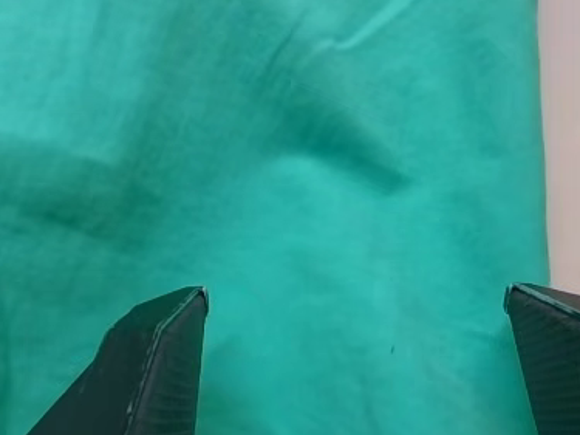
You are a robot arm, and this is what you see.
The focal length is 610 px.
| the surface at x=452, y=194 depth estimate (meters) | 0.113 |
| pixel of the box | No box in this image. |
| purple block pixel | Not in the image. |
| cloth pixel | x=322, y=349 |
